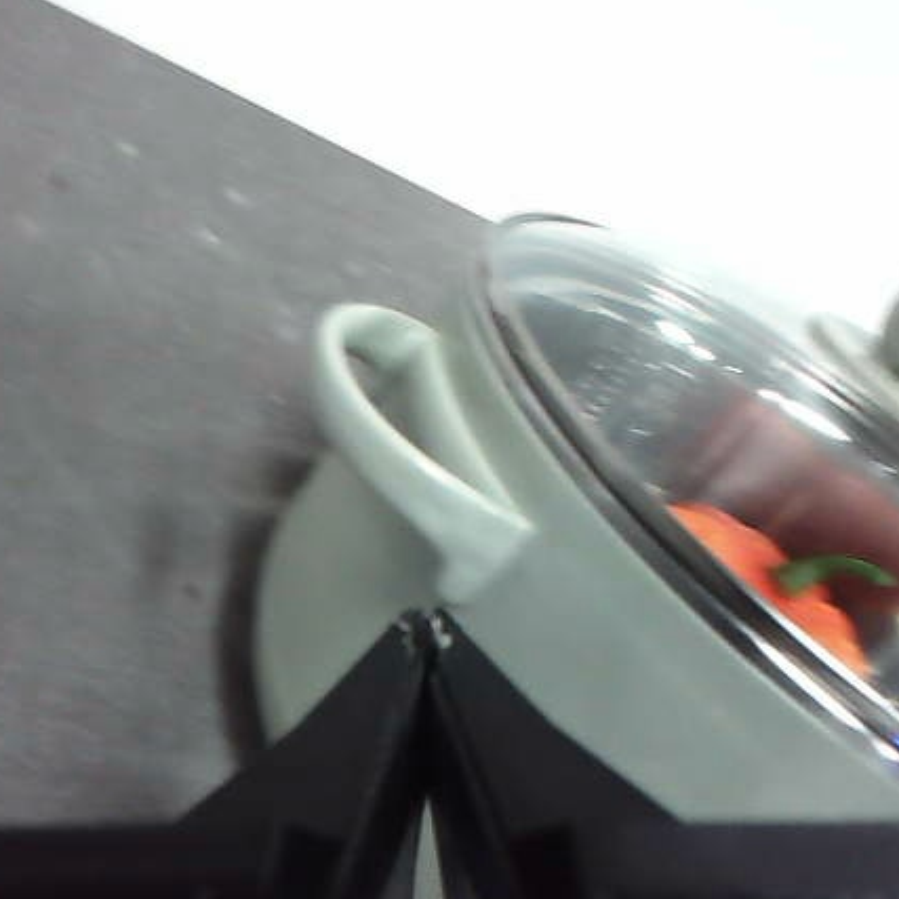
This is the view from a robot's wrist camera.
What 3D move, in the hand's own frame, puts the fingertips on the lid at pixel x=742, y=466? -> 11.7 cm to the right, 5.9 cm down, 21.4 cm forward
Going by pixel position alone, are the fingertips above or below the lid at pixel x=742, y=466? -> below
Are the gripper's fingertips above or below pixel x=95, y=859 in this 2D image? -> above
